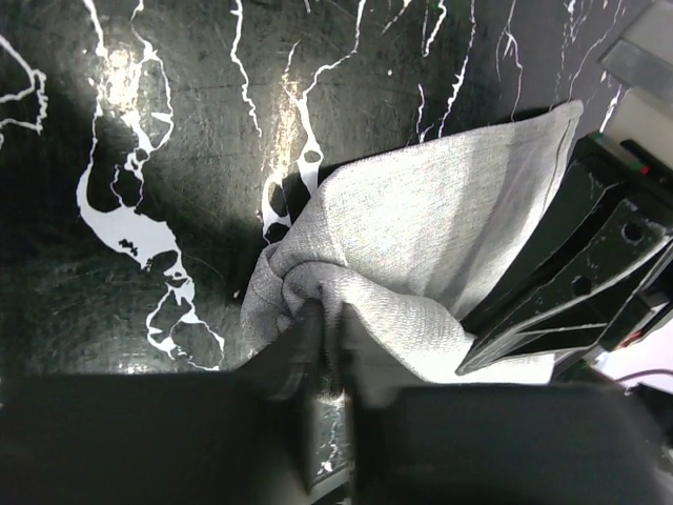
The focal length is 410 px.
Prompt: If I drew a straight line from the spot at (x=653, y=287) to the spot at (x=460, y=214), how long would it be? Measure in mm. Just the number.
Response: 94

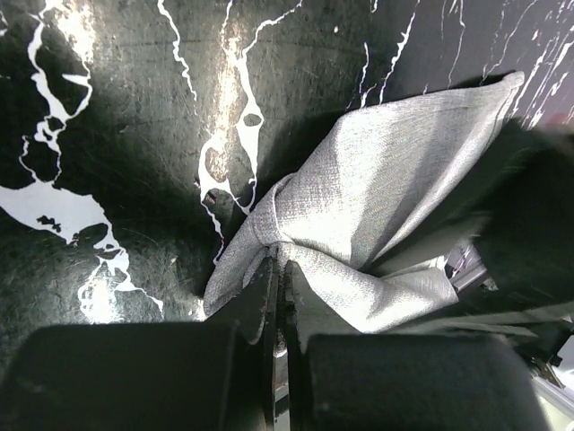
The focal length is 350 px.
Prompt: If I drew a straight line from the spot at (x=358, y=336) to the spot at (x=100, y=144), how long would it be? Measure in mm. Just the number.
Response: 86

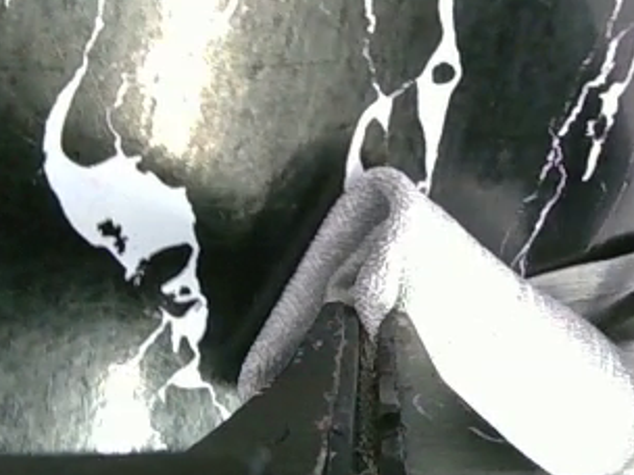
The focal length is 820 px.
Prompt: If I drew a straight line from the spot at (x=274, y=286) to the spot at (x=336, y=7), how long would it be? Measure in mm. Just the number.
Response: 51

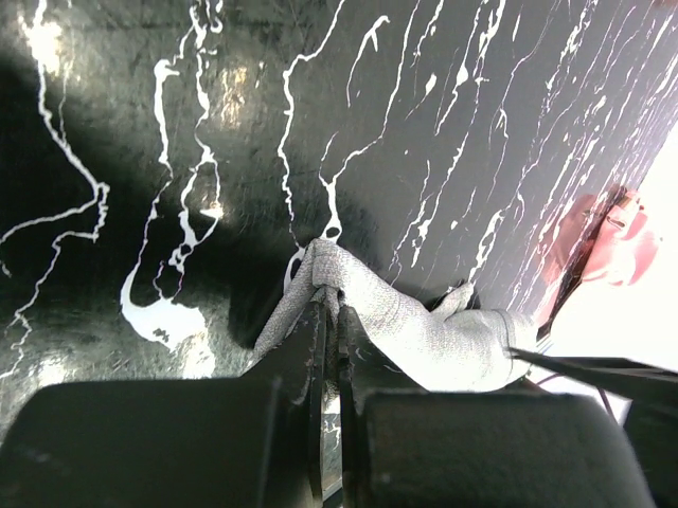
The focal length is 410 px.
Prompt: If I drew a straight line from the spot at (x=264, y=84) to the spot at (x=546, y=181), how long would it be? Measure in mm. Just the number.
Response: 266

